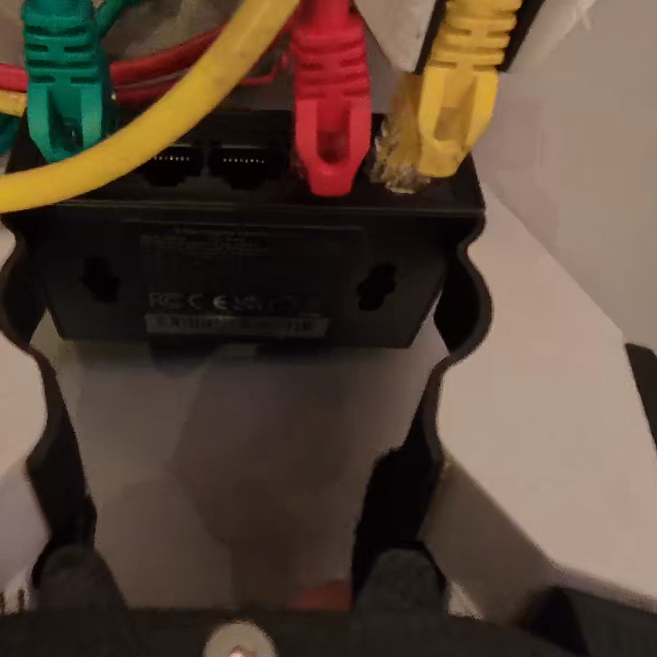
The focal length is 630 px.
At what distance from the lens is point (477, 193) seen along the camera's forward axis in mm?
116

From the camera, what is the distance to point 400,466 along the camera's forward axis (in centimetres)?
16.0

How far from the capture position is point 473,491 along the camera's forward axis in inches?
2.90

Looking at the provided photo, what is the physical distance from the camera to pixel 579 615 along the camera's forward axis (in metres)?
0.066

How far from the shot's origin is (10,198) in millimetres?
91

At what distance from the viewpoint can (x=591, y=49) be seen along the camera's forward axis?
0.583ft

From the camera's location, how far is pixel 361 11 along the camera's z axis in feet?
0.280

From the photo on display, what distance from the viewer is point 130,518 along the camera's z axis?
0.510 feet
